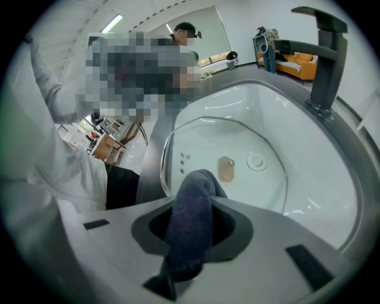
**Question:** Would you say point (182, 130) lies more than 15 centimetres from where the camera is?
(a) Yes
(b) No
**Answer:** a

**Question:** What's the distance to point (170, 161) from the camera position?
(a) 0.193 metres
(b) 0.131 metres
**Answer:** a

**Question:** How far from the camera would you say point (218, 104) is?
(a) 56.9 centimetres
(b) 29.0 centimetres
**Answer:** b

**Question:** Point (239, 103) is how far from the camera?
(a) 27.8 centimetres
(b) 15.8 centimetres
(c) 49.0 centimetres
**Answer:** a

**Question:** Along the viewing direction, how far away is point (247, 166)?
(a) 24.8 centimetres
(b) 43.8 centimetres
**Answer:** a

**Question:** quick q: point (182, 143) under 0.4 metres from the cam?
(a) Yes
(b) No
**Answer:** a

